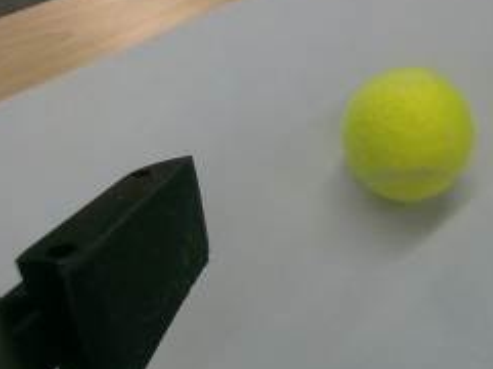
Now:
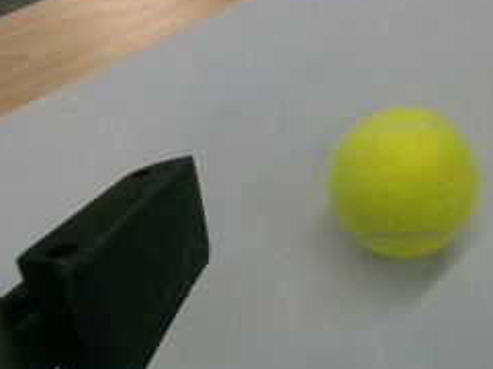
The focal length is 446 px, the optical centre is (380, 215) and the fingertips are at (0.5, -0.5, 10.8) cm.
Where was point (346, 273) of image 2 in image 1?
[357, 218]
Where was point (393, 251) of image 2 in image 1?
[400, 194]
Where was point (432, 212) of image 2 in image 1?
[434, 152]
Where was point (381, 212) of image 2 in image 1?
[389, 151]
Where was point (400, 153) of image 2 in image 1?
[407, 100]
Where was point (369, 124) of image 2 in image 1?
[380, 79]
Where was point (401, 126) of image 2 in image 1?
[408, 78]
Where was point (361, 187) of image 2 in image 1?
[372, 130]
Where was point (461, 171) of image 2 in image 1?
[459, 119]
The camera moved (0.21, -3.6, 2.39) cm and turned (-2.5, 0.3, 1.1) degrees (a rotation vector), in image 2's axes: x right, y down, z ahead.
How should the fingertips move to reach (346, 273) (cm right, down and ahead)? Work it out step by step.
In image 1: (357, 218)
Lens distortion: small
Corrected for the turn = (357, 218) rotated by (2.5, -0.3, -1.1) degrees = (355, 199)
Parallax in y = 199 − 273 = -74 px
Pixels from centre = 199 − 215 = -16 px
Depth = (focal length × move down − pixels from centre × move ahead) / parallax = (446 × (-3.6) − (-16) × 2.39) / (-74) = (-1605.6 − (-38.24)) / (-74) = -1567.36 / (-74) = 21.2 cm
Right of the camera = (x − centre x) × depth / focal length = (346 − 380) × 21.2 / 446 = -1.6 cm
Down from the camera = (y − centre y) × depth / focal length = (273 − 215) × 21.2 / 446 = 2.8 cm
Offset = (right, down, depth) − fingertips = (-1.6, 2.8, 21.2) − (0.5, -0.5, 10.8) = (-2.1, 3.3, 10.4) cm
Between the fingers? no
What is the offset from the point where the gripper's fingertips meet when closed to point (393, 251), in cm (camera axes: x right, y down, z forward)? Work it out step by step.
In image 1: (400, 194)
Lens distortion: small
Corrected for the turn = (400, 194) rotated by (2.5, -0.3, -1.1) degrees = (397, 174)
Parallax in y = 174 − 251 = -77 px
Pixels from centre = 174 − 215 = -41 px
Depth = (focal length × move down − pixels from centre × move ahead) / parallax = (446 × (-3.6) − (-41) × 2.39) / (-77) = (-1605.6 − (-97.99)) / (-77) = -1507.61 / (-77) = 19.6 cm
Right of the camera = (x − centre x) × depth / focal length = (393 − 380) × 19.6 / 446 = 0.6 cm
Down from the camera = (y − centre y) × depth / focal length = (251 − 215) × 19.6 / 446 = 1.6 cm
Offset = (right, down, depth) − fingertips = (0.6, 1.6, 19.6) − (0.5, -0.5, 10.8) = (0.1, 2.1, 8.8) cm
Between the fingers? no
